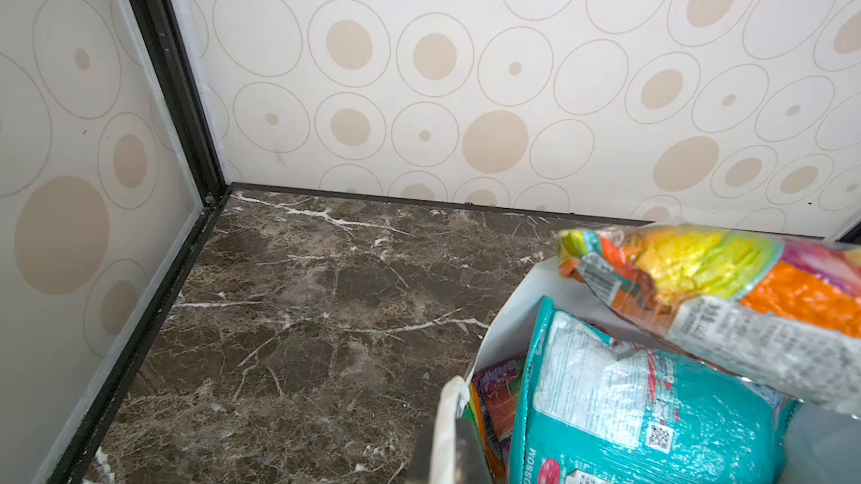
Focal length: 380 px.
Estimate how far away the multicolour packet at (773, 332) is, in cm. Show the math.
Real size ≈ 4.1 cm
Endpoints: (766, 384), (788, 238)
Apparent size = √((788 - 766)² + (384 - 238)²) = 148 px
Depth = focal length · real size / apparent size = 380 · 4.1 / 148 = 10.5 cm
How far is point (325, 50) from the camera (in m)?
0.49
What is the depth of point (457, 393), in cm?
9.8
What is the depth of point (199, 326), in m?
0.42
